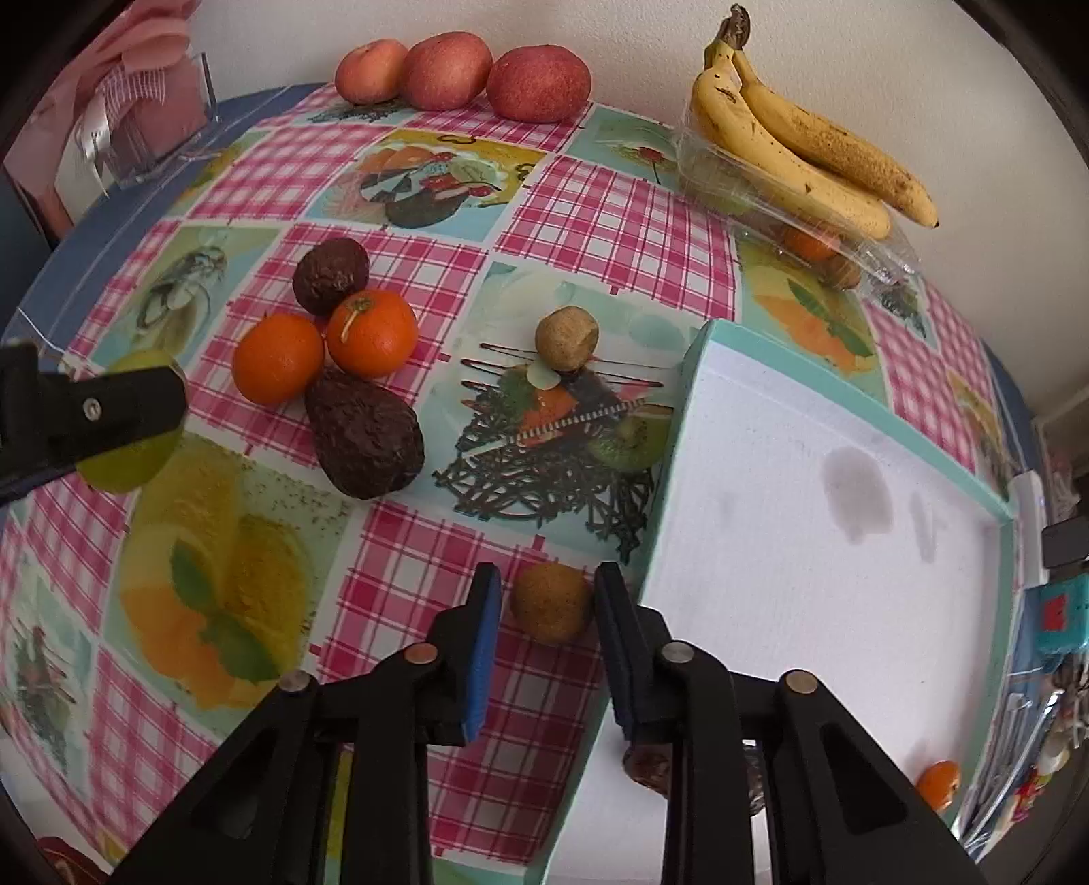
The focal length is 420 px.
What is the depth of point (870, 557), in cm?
15.5
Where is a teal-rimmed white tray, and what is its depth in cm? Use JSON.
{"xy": [844, 518], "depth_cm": 15.9}
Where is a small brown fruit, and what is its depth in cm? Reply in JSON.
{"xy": [552, 603], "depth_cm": 11.7}
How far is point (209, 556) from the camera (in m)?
0.12
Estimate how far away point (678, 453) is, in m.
0.12
